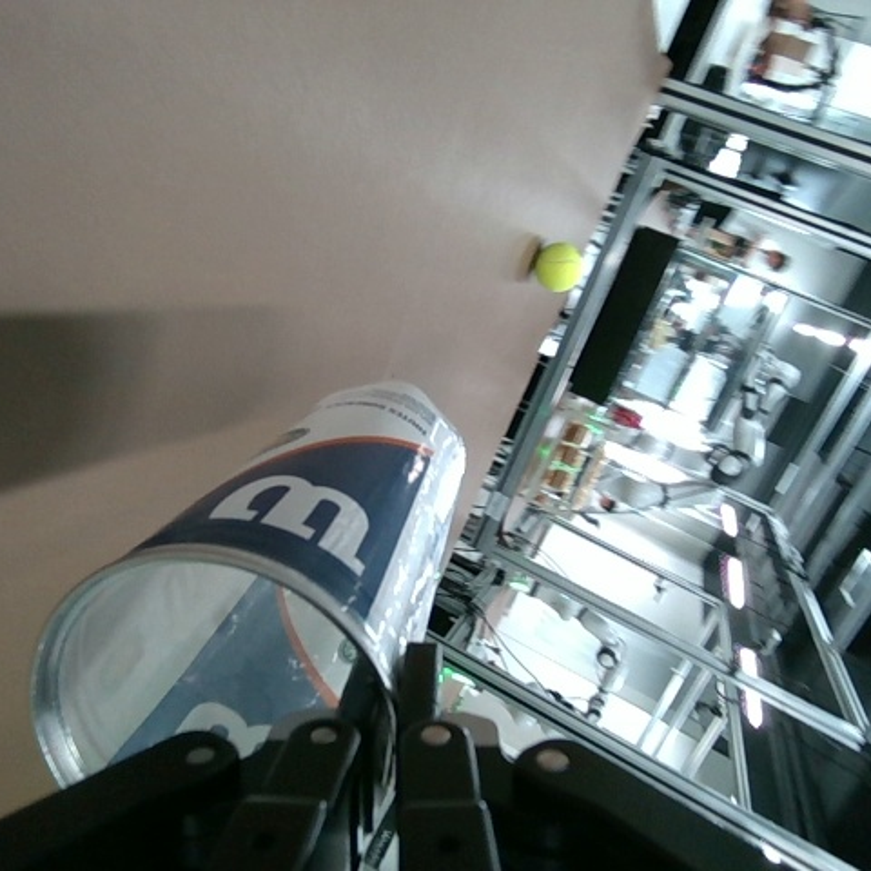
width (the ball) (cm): 6.5
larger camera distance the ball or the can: ball
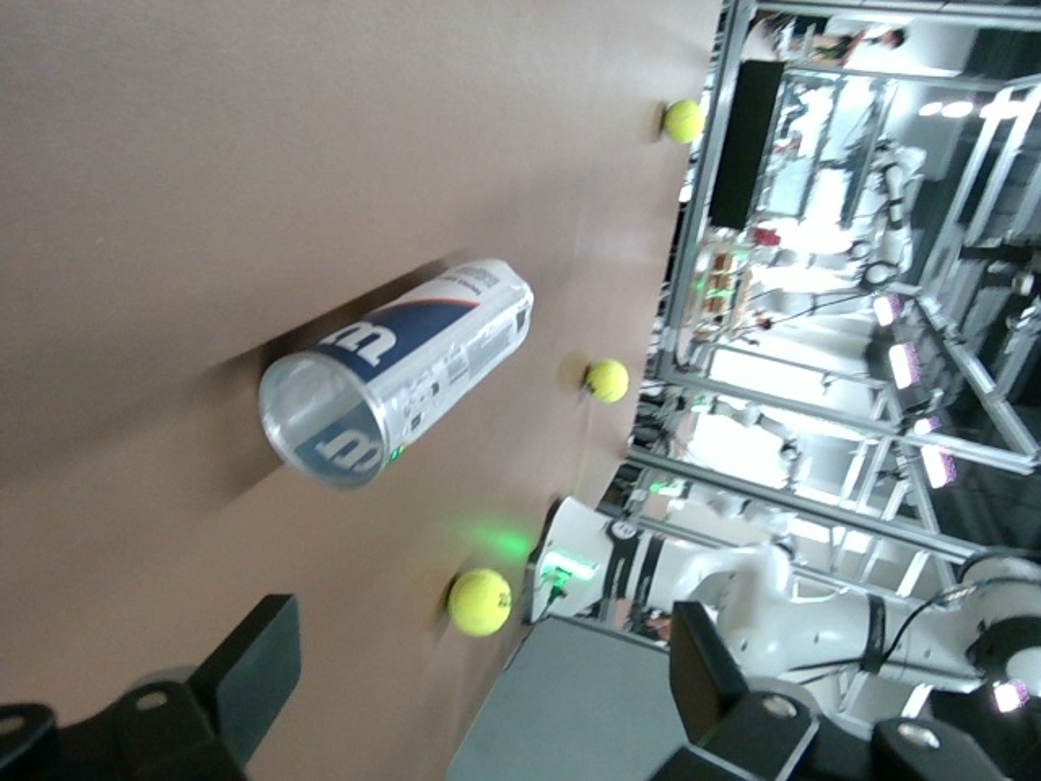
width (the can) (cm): 7.1
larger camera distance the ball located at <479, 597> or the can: ball
